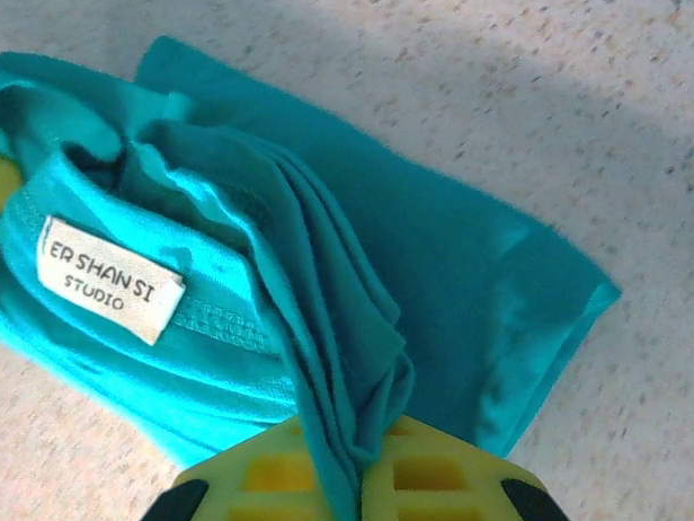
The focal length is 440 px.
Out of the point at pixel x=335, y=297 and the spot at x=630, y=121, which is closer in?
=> point at pixel x=335, y=297
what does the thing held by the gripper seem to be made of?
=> soft, stretchy fabric
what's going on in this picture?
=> yellow gripper fingers are pinching a bunched-up teal garment with a sewn-in label, over a pale speckled surface.
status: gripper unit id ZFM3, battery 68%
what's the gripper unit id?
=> the gripper unit id is ZFM3.
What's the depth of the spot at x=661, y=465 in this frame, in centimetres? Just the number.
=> 14.9
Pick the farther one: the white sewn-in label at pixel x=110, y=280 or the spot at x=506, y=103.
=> spot at x=506, y=103
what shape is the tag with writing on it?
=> it's a small rectangle.
